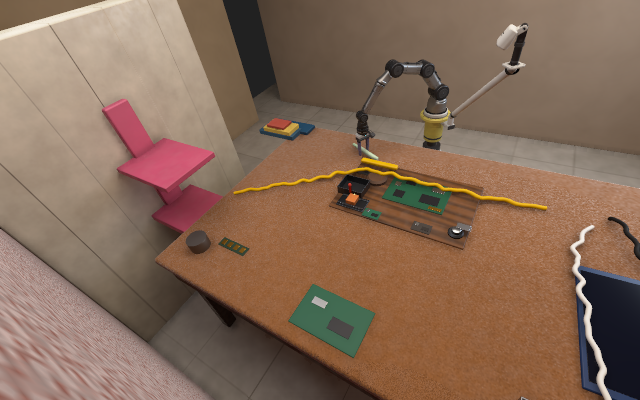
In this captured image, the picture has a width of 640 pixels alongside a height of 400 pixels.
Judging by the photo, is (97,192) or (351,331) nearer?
(351,331)

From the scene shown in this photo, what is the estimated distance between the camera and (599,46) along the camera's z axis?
2282 mm

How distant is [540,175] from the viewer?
1.539 metres

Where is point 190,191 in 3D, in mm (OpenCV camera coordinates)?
(-792, -52, 1871)

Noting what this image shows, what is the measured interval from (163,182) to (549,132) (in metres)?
3.222

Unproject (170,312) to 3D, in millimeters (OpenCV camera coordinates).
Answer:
(-1012, 761, 2071)

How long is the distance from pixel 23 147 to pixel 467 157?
6.780 ft

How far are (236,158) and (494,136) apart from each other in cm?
252.1

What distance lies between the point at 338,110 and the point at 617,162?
2760 millimetres

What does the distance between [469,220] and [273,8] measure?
3317 mm

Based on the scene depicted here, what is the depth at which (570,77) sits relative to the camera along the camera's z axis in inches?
97.99

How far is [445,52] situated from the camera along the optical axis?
9.349 feet

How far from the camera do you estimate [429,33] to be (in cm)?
281.7

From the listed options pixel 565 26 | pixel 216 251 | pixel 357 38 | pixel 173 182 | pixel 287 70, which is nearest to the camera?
pixel 173 182

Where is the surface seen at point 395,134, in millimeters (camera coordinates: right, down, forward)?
(823, -714, 3336)

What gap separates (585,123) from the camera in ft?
8.654

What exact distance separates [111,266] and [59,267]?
23.6cm

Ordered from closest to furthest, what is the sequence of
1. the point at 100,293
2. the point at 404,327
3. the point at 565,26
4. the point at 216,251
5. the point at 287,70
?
the point at 404,327 → the point at 216,251 → the point at 100,293 → the point at 565,26 → the point at 287,70

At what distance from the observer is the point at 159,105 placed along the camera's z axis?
64.06 inches

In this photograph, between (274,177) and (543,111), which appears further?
(543,111)

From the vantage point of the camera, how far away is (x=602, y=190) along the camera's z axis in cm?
141.3

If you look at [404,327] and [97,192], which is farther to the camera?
[97,192]

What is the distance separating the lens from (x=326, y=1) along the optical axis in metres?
3.118
